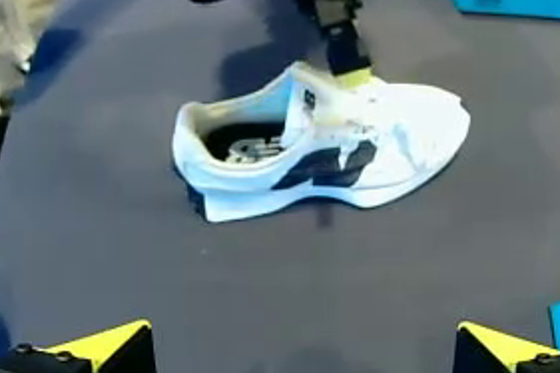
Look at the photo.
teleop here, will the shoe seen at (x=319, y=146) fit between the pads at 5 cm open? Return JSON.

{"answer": false}

